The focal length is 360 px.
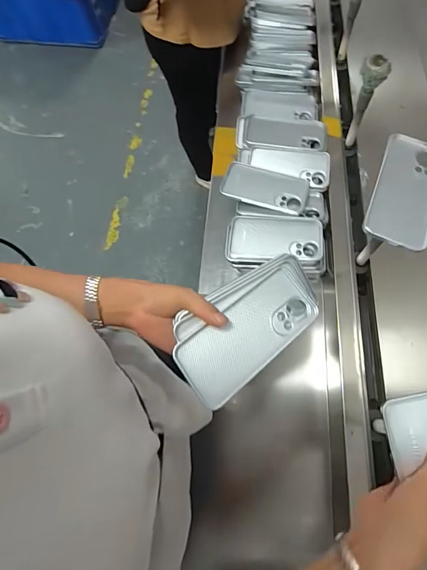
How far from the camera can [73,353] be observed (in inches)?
11.54

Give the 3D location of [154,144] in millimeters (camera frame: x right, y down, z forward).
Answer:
(-278, -727, 1718)

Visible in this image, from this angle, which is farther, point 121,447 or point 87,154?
point 87,154

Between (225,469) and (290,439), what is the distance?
15.5cm

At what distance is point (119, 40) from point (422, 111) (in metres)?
1.92

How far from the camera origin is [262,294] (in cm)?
44.1

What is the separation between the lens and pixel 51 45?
6.296 ft

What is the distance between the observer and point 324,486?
2.702 feet

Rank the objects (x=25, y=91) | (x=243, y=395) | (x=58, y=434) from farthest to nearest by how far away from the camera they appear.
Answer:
(x=25, y=91)
(x=243, y=395)
(x=58, y=434)

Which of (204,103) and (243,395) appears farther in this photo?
(204,103)

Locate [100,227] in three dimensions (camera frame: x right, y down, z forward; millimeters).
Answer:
(-470, -295, 1658)

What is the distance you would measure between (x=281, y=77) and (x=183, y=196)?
0.91 m

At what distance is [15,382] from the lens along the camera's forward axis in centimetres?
24.7

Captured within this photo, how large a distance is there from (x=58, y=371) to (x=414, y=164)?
44.4 cm

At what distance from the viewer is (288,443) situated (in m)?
0.90

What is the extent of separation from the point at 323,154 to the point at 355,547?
0.58 metres

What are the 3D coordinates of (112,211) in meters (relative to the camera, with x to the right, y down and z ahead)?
(-0.424, -0.366, 1.647)

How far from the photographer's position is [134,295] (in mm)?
454

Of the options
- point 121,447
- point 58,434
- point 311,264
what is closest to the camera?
point 58,434

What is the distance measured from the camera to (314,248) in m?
0.61

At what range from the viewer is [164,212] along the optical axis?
5.282 feet

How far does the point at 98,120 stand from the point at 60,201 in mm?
484

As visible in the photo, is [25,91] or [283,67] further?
[25,91]
